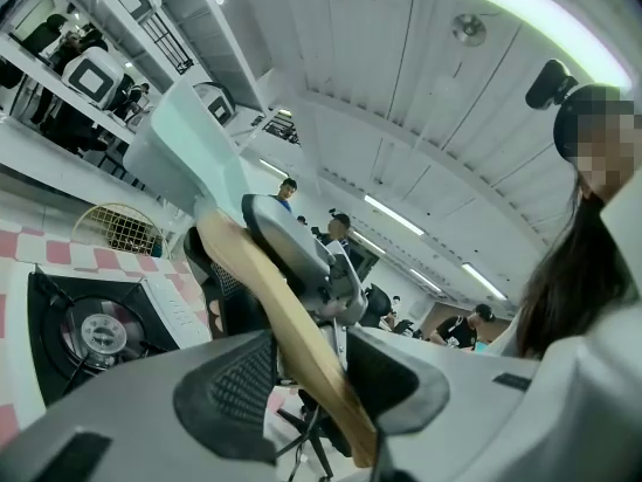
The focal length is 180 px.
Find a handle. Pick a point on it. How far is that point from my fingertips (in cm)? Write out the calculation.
Where the fingertips would meet: pixel (324, 325), depth ≈ 11.0 cm
Handle: pixel (291, 321), depth ≈ 7.9 cm
Forward = object depth - fingertip depth = 7.9 - 11.0 = -3.1 cm
Right of the fingertips ≈ -1.8 cm
Down from the fingertips ≈ -1.7 cm
Straight-line distance = √(forward² + right² + down²) = √((-3.1)² + (-1.8)² + (-1.7)²) = 4.0 cm
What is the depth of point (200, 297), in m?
0.521
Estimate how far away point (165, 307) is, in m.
0.276
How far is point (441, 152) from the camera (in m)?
1.605
